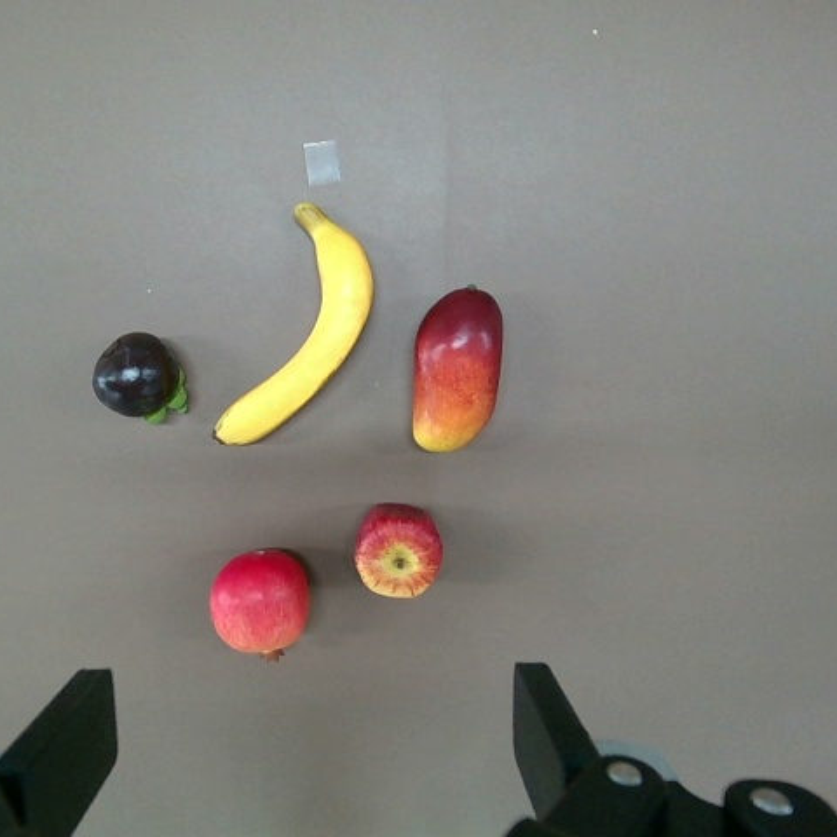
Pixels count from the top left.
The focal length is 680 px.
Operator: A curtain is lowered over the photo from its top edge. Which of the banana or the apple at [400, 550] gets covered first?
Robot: the banana
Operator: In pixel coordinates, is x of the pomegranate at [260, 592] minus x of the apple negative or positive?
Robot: negative
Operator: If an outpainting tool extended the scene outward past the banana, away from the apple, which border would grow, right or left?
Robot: left
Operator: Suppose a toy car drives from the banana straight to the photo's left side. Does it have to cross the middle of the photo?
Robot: no
